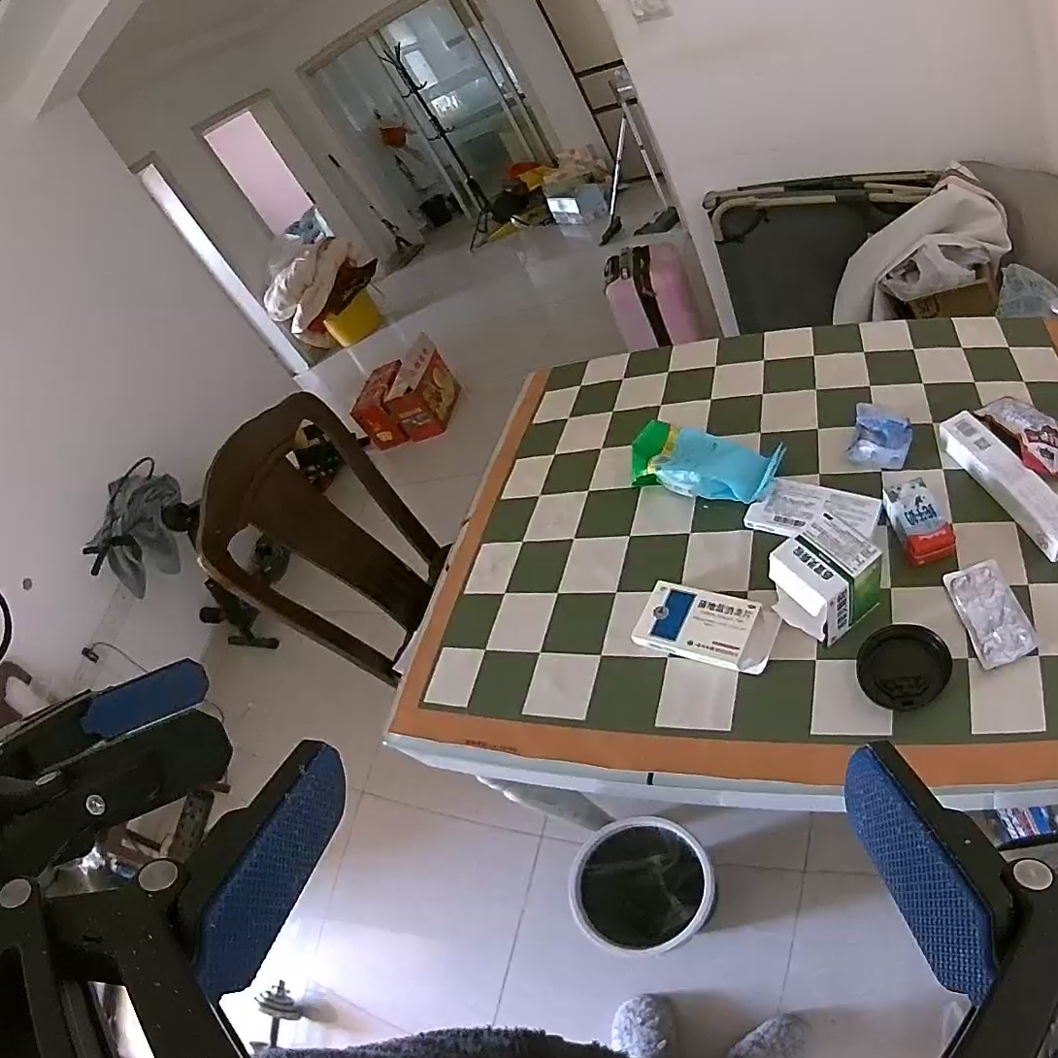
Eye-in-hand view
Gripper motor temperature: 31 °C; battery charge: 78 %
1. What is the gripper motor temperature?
The gripper motor temperature is 31 °C.
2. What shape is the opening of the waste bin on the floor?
The opening of the bin is round.
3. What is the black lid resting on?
The black lid is resting on the checkered tabletop.
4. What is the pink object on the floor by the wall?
It is a pink suitcase.
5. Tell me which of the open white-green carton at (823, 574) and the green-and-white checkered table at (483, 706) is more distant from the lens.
the green-and-white checkered table
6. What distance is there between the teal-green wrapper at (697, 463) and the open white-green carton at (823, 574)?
approx. 255 mm
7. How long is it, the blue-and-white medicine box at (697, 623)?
approx. 140 mm
